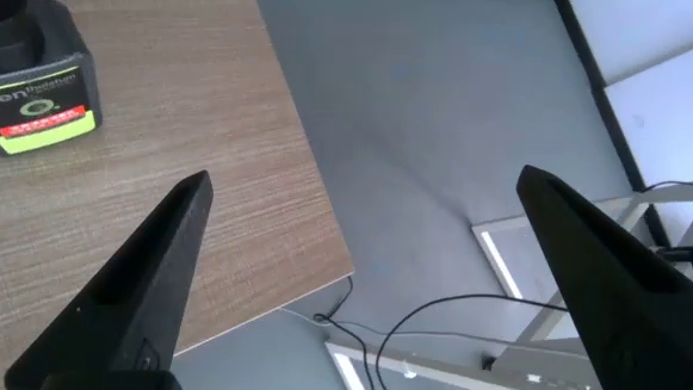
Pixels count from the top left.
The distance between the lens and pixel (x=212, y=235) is 300 millimetres.
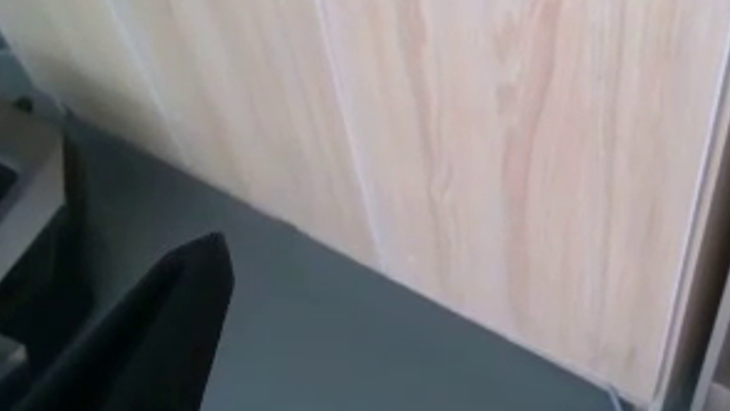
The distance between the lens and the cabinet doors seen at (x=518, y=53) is 663 millimetres.
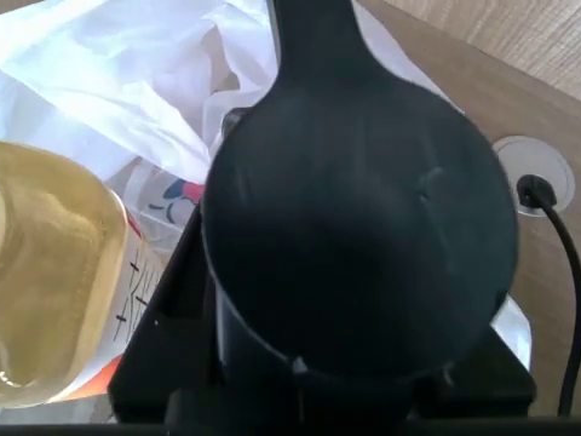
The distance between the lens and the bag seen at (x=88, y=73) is 191 millimetres.
